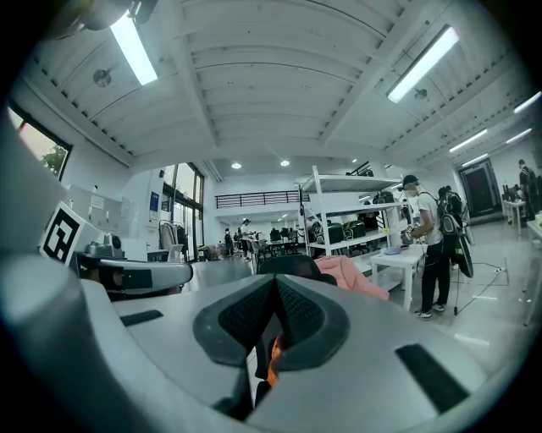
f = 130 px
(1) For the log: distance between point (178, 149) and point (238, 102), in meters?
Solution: 1.438 meters
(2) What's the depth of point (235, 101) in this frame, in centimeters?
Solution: 131.4 centimeters
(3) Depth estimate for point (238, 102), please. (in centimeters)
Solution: 134.8 centimeters
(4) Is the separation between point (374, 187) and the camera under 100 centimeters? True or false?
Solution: false
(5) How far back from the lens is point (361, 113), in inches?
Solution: 60.5 inches
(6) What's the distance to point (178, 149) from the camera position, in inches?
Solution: 74.6 inches
